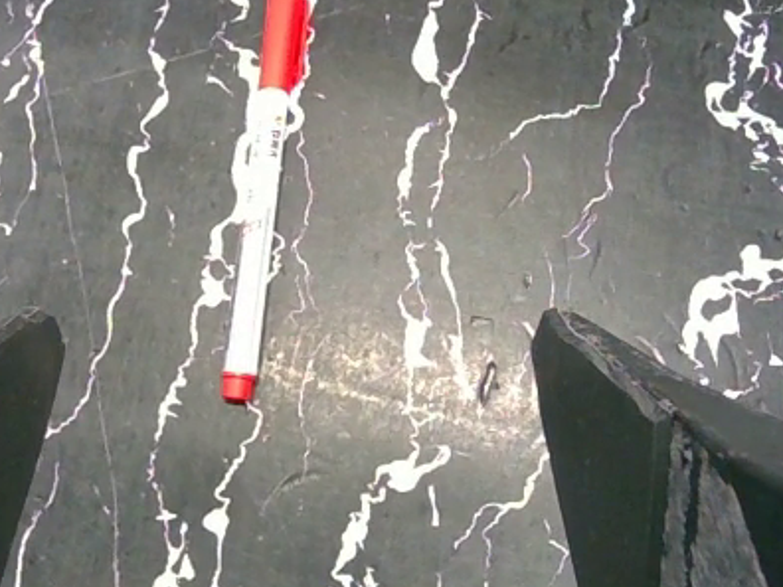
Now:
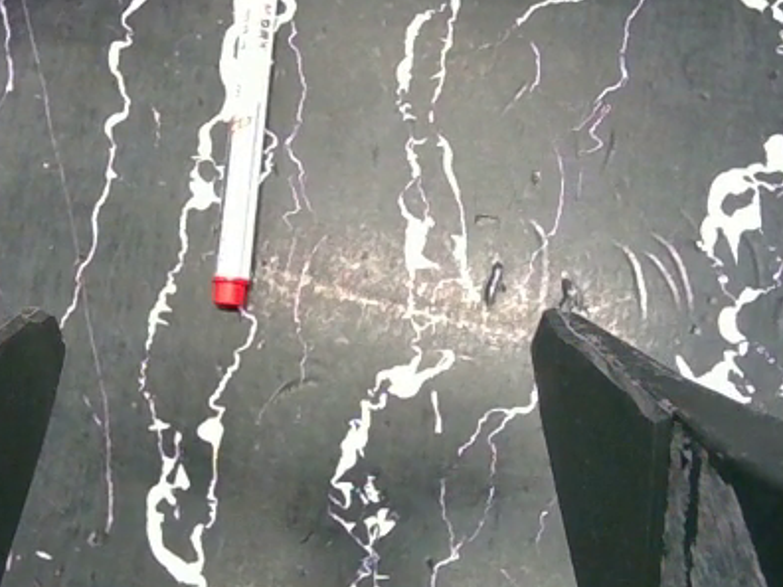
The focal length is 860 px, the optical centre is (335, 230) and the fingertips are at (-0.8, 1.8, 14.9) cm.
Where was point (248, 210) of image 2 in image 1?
[256, 308]
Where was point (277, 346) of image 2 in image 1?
[282, 440]
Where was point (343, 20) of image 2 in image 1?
[347, 131]
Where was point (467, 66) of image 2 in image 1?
[463, 176]
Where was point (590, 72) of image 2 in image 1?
[577, 183]
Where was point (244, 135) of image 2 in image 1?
[254, 237]
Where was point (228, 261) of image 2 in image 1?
[236, 357]
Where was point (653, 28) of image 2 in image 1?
[635, 144]
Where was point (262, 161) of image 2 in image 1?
[270, 262]
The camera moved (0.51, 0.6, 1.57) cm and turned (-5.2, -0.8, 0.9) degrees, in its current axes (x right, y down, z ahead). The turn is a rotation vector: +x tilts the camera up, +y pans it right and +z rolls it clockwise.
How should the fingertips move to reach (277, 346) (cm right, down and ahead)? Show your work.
In image 1: (282, 440)
Lens distortion: small
Without the rotation = (282, 440) rotated by (5.2, 0.8, -0.9) degrees = (298, 359)
Shift in x = 298 - 277 = 21 px
Pixels from centre = 298 - 335 = -37 px
Depth = (focal length * move right - pixels from centre * move ahead) / shift = (860 * 0.51 - (-37) * 1.57) / 21 = (438.6 - (-58.09)) / 21 = 496.69 / 21 = 23.7 cm
Right of the camera = (x - centre x) * depth / focal length = (277 - 335) * 23.7 / 860 = -1.6 cm
Down from the camera = (y - centre y) * depth / focal length = (346 - 230) * 23.7 / 860 = 3.2 cm
From the fingertips = (right, down, depth) - fingertips = (-1.6, 3.2, 23.7) - (-0.8, 1.8, 14.9) = (-0.8, 1.4, 8.8) cm
Between the fingers? no
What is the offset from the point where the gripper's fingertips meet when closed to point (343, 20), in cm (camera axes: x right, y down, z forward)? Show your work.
In image 1: (347, 131)
Lens distortion: small
Without the rotation = (347, 131) rotated by (5.2, 0.8, -0.9) degrees = (357, 51)
Shift in y = 51 - 20 = 31 px
Pixels from centre = 51 - 230 = -179 px
Depth = (focal length * move down - pixels from centre * move ahead) / shift = (860 * 0.6 - (-179) * 1.57) / 31 = (516 - (-281.03)) / 31 = 797.03 / 31 = 25.7 cm
Right of the camera = (x - centre x) * depth / focal length = (343 - 335) * 25.7 / 860 = 0.2 cm
Down from the camera = (y - centre y) * depth / focal length = (20 - 230) * 25.7 / 860 = -6.3 cm
From the fingertips = (right, down, depth) - fingertips = (0.2, -6.3, 25.7) - (-0.8, 1.8, 14.9) = (1.0, -8.1, 10.8) cm
Between the fingers? no
